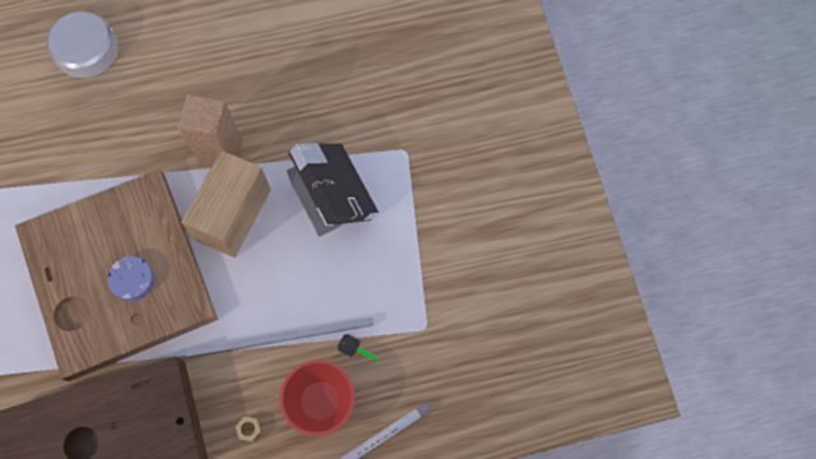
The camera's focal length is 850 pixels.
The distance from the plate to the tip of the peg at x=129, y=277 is 0.016 m.
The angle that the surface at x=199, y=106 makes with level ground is 0 degrees.
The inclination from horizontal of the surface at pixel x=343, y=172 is 46 degrees.
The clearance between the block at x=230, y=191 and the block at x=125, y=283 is 0.008 m.
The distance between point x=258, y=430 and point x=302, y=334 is 0.120 m.
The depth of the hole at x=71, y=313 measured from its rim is 0.013 m.
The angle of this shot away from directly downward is 18 degrees.
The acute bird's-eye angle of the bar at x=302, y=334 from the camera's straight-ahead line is 80 degrees.
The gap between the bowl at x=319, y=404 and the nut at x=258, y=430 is 0.038 m.
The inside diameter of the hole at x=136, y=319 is 0.014 m.
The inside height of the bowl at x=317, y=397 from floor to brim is 0.033 m.
